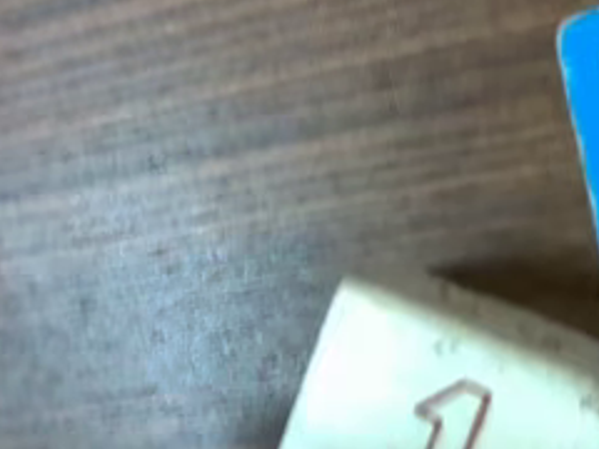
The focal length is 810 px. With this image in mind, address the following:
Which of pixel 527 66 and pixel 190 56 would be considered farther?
pixel 190 56

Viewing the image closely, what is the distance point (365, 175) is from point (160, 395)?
4.7cm

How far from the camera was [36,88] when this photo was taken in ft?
0.46

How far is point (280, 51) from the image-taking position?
0.407 feet

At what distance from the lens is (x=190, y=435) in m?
0.13

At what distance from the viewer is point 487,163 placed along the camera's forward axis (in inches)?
4.37

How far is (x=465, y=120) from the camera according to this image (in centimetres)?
11.2

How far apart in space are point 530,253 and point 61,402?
79mm

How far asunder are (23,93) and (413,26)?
66mm

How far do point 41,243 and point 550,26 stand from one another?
0.285 ft

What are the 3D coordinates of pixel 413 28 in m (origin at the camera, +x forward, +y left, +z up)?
(0.116, -0.017, 0.028)

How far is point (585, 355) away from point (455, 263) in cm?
3.1

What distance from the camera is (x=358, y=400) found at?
86 mm

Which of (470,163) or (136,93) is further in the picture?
(136,93)

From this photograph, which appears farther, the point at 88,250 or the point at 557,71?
the point at 88,250

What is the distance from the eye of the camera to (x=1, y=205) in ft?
0.47

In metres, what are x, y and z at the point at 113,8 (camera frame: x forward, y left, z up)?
(0.136, 0.028, 0.034)

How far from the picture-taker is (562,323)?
0.347 ft

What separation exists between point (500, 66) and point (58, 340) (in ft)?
0.27

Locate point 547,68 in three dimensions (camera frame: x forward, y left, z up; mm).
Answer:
(108, -34, 22)

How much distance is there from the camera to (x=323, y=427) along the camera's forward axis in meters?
0.09
